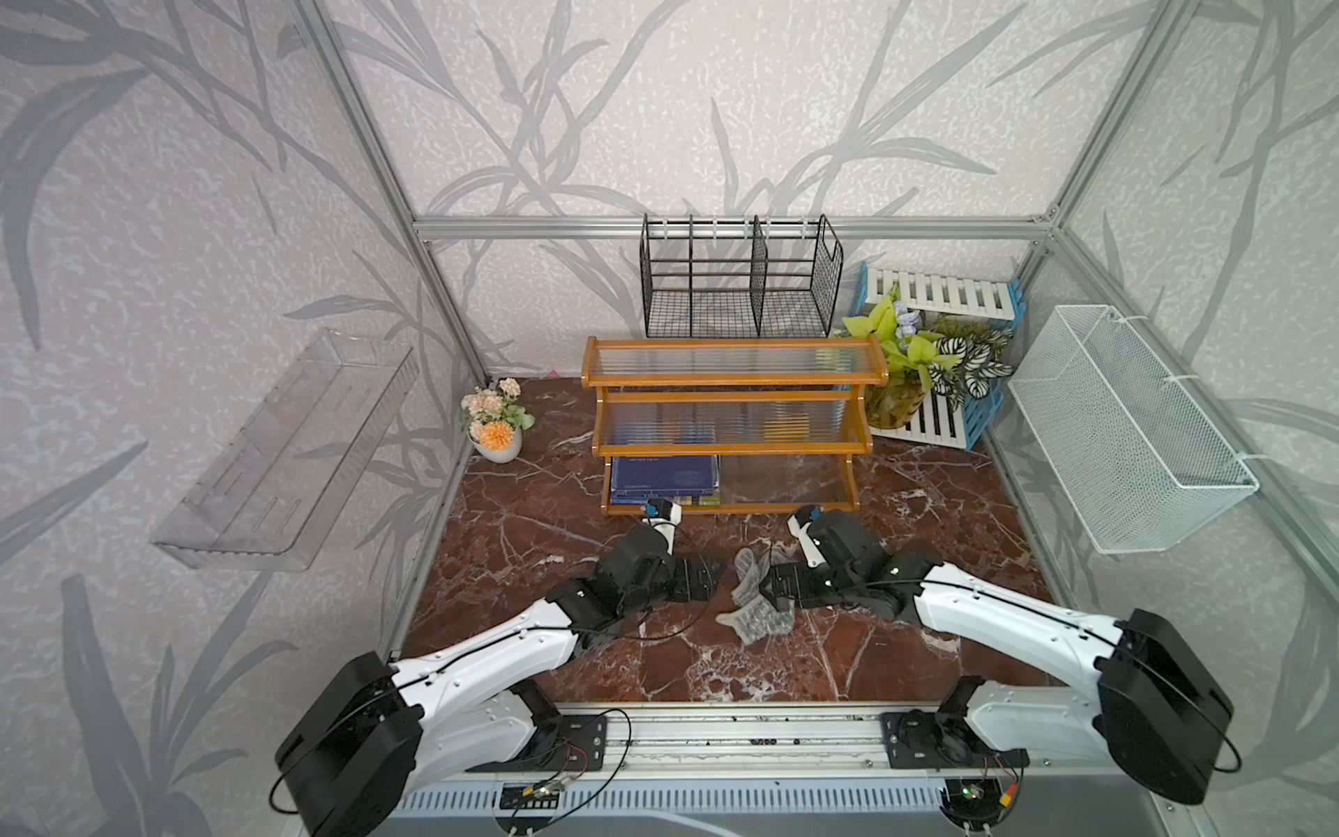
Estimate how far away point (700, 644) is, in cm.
84.5
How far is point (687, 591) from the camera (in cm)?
72.0
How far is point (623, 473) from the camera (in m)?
1.006
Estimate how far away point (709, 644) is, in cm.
84.2
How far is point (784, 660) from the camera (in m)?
0.826
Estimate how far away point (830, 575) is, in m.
0.714
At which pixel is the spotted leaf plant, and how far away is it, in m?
(980, 363), 0.899 m
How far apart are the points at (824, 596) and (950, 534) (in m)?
0.388
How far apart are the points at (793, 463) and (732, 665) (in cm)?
41.7
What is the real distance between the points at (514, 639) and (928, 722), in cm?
61.9
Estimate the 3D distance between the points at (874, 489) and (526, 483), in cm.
70.8
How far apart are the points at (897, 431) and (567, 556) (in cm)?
72.5
